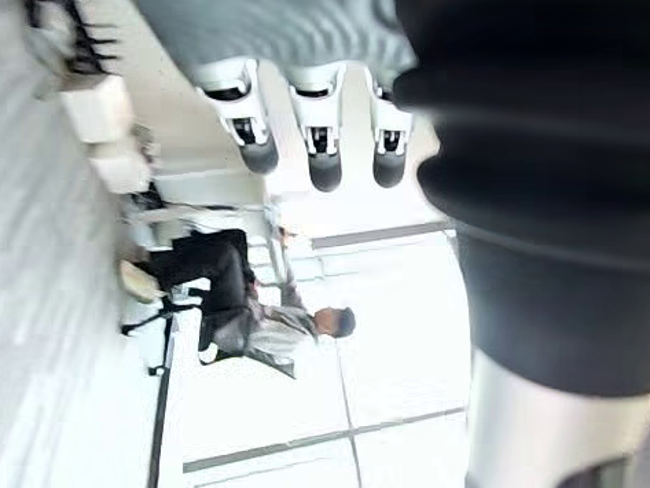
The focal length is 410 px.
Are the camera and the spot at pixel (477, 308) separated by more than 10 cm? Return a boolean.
false

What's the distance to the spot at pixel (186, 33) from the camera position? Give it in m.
0.098 m or so.

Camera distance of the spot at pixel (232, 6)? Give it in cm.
The camera is 8.9 cm from the spot at pixel (232, 6).

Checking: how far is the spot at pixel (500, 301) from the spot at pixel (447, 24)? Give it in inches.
The distance is about 1.8 in.

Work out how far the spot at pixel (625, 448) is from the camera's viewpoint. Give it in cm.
About 7.6 cm from the camera.

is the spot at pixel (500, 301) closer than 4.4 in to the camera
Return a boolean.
true

